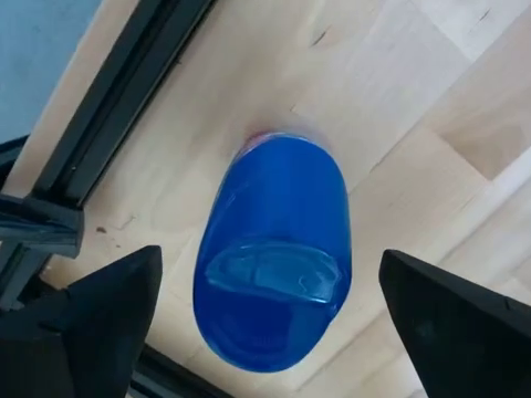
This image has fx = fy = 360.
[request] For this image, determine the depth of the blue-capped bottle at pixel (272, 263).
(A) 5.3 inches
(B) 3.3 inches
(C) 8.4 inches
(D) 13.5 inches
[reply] B
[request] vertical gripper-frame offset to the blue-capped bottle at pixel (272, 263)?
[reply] 0.5 inches up
